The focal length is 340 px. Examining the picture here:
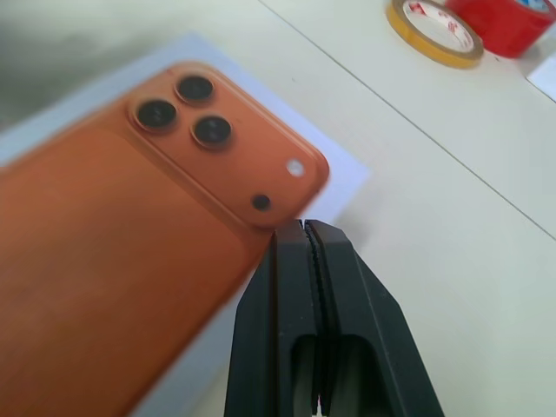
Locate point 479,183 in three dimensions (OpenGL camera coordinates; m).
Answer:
(0.149, 0.018, -0.246)

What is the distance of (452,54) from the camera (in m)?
0.334

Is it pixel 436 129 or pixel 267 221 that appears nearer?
pixel 267 221

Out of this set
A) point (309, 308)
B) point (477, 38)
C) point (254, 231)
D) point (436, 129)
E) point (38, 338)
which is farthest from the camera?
point (477, 38)

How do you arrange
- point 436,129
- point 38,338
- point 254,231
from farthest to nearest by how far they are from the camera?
point 436,129
point 254,231
point 38,338

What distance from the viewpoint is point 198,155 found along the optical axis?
0.123 meters

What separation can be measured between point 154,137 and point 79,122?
25 mm

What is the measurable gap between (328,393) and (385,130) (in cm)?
21.4

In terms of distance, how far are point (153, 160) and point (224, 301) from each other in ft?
0.178

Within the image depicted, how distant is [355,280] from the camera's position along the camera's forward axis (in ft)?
0.225

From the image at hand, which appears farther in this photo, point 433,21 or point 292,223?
point 433,21

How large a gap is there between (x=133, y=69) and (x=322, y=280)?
0.445ft

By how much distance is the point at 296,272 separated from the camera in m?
0.070

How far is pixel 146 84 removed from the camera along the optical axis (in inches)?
5.22

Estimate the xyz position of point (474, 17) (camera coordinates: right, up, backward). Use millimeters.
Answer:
(225, 213, -378)

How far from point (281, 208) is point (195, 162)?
0.035m

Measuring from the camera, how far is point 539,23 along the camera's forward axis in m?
0.370

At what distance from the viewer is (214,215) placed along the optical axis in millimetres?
115

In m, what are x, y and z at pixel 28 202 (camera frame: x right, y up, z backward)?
(-0.072, 0.002, -0.100)

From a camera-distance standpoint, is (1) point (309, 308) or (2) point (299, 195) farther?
(2) point (299, 195)

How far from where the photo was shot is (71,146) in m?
0.111

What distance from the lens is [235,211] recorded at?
11.7 centimetres

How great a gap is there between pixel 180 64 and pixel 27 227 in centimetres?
8.6
